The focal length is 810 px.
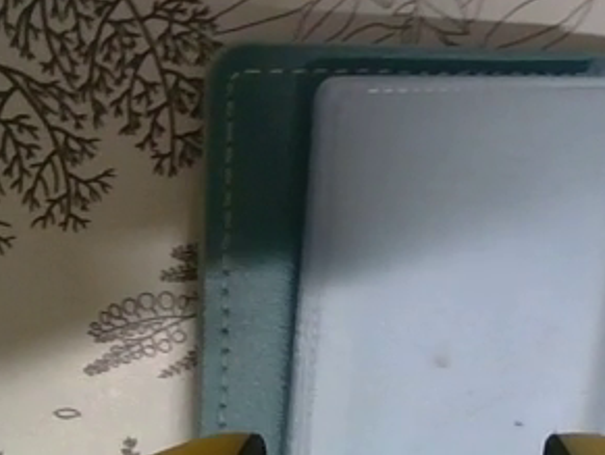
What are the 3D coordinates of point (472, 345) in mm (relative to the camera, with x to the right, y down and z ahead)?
(26, 18, 124)

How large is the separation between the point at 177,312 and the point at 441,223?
0.04 m

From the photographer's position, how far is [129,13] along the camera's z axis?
0.10m

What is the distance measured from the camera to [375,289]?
0.12 metres

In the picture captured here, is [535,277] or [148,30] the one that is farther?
[535,277]

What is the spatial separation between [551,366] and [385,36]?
6.0 centimetres

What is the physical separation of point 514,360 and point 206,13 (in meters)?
0.07

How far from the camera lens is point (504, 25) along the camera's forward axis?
117mm

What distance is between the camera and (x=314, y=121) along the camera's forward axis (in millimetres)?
106

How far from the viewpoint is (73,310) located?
0.11 metres

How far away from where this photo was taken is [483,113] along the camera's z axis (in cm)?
11.4

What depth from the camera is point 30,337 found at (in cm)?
11.1

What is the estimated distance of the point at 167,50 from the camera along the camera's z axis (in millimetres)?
103

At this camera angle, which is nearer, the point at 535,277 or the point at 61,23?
the point at 61,23

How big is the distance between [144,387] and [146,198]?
0.03m

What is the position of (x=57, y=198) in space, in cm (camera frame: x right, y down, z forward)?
(-3.1, -0.4, 10.6)

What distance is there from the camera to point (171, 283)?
115mm

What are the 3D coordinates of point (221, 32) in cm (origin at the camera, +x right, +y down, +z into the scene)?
(-1.0, -2.5, 10.4)

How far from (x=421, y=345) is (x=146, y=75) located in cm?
5.5
